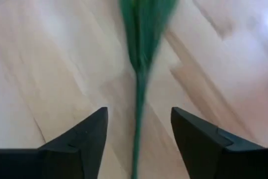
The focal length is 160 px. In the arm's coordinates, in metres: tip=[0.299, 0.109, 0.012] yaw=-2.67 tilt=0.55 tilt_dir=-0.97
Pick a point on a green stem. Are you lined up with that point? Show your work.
Green stem: at (139, 99)
Spot straight below the gripper: (143, 115)
Offset right in the image ≈ -0.003 m
Offset up in the image ≈ 0.013 m
Image right, in the arm's axes = (cos(yaw), sin(yaw)) = (cos(-2.67), sin(-2.67)) = (-0.891, -0.454)
Image up, in the arm's axes = (-sin(yaw), cos(yaw)) = (0.454, -0.891)
Move = offset right × image right + offset up × image up = -0.003 × (-0.891, -0.454) + 0.013 × (0.454, -0.891) = (0.009, -0.010) m
Target = tip + move = (0.299, 0.109) + (0.009, -0.010) = (0.308, 0.099) m
Distance to move = √(0.009² + (-0.010)²) = 0.013 m
Lined up (within 0.02 m)? 0.013 < 0.02, so yes
